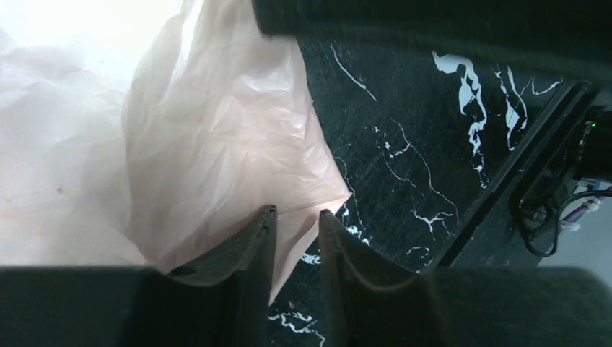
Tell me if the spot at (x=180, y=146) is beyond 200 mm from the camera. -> nope
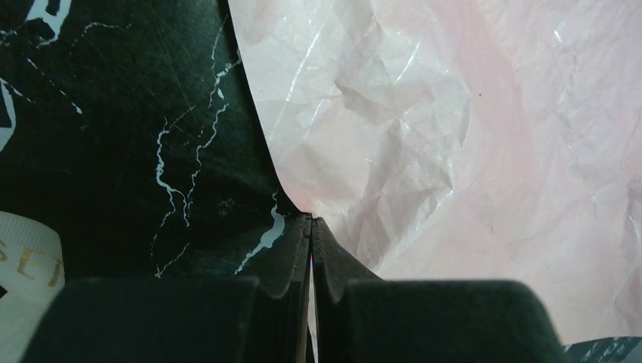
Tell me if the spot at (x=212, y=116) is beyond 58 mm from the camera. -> yep
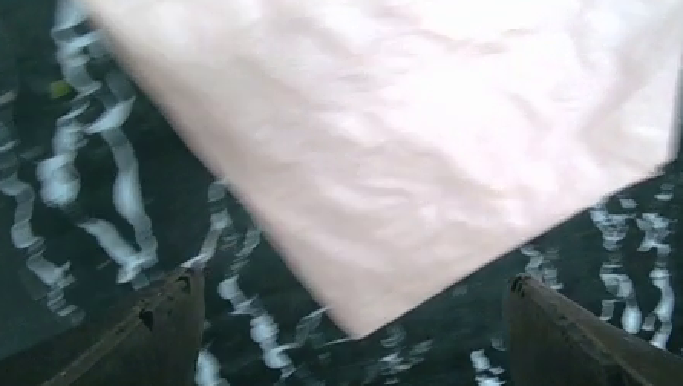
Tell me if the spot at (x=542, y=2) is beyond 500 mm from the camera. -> nope
